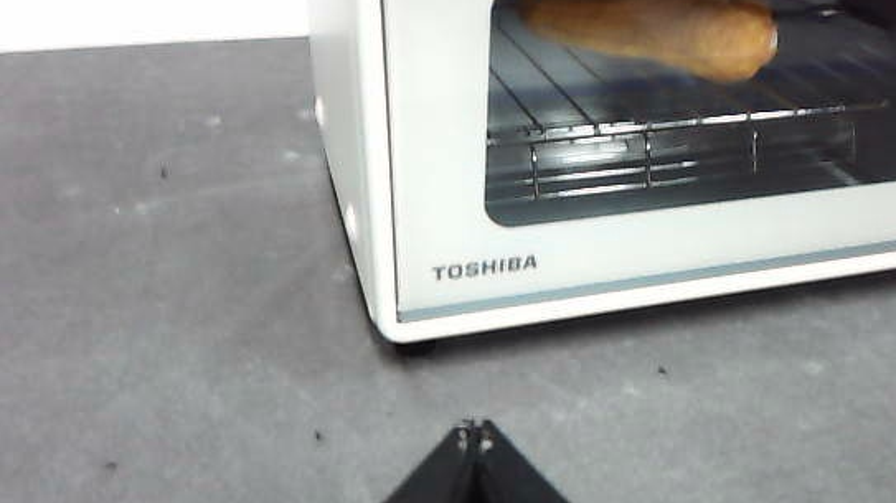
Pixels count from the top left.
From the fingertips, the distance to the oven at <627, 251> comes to 19.0 cm.
